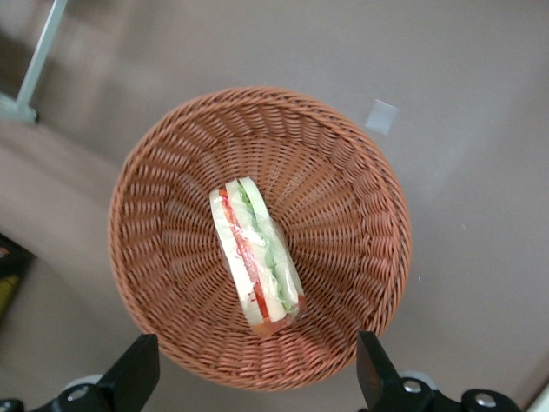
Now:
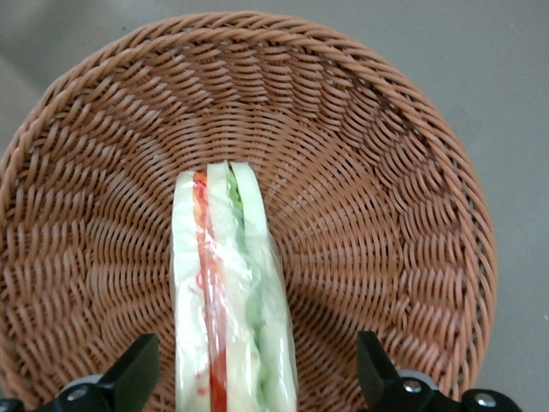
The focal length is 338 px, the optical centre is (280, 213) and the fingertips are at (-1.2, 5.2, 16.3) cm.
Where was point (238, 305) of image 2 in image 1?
[261, 258]
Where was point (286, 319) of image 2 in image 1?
[287, 260]
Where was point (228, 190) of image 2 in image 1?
[241, 197]
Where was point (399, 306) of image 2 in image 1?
[364, 241]
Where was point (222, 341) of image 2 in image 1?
[257, 276]
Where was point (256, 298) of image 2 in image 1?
[269, 253]
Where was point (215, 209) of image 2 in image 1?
[237, 210]
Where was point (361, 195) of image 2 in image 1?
[324, 177]
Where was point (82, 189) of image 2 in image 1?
[163, 185]
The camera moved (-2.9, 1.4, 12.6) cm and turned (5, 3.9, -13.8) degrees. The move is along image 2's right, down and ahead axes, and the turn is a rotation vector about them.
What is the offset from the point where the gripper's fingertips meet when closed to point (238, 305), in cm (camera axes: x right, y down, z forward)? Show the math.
In image 1: (261, 258)
Lens distortion: small
With the camera's turn undone = (261, 258) rotated by (-5, -3.9, 13.8) degrees = (224, 280)
Disparity in y = 280 - 305 = -25 px
Pixels from centre = 280 - 213 = 67 px
Depth = (focal length * move down - pixels from centre * move ahead) / disparity = (338 * 1.4 - 67 * 12.6) / (-25) = (473.2 - 844.2) / (-25) = -371 / (-25) = 14.8 cm
Right of the camera = (x - centre x) * depth / focal length = (238 - 280) * 14.8 / 338 = -1.8 cm
Down from the camera = (y - centre y) * depth / focal length = (305 - 213) * 14.8 / 338 = 4.0 cm
Offset = (right, down, depth) - fingertips = (-1.8, 4.0, 14.8) - (-1.2, 5.2, 16.3) = (-0.6, -1.2, -1.5) cm
Between the fingers? maybe
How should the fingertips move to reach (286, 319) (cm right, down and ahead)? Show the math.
In image 1: (287, 260)
Lens distortion: small
With the camera's turn undone = (287, 260) rotated by (-5, -3.9, 13.8) degrees = (249, 288)
Disparity in x = 249 - 286 = -37 px
Pixels from centre = 249 - 280 = -31 px
Depth = (focal length * move right - pixels from centre * move ahead) / disparity = (338 * (-2.9) - (-31) * 12.6) / (-37) = (-980.2 - (-390.6)) / (-37) = -589.6 / (-37) = 15.9 cm
Right of the camera = (x - centre x) * depth / focal length = (286 - 280) * 15.9 / 338 = 0.3 cm
Down from the camera = (y - centre y) * depth / focal length = (319 - 213) * 15.9 / 338 = 5.0 cm
Offset = (right, down, depth) - fingertips = (0.3, 5.0, 15.9) - (-1.2, 5.2, 16.3) = (1.5, -0.2, -0.4) cm
Between the fingers? yes
